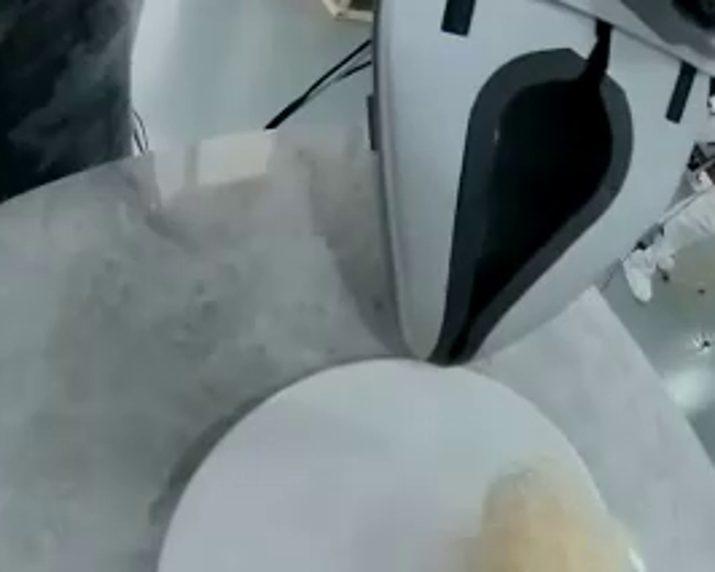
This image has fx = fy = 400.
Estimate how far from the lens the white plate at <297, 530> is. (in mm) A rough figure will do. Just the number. 103
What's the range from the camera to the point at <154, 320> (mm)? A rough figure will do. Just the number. 130
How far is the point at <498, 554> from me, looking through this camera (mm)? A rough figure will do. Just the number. 92
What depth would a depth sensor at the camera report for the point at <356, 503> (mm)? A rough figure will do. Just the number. 110
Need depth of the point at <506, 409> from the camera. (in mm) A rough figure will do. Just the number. 133
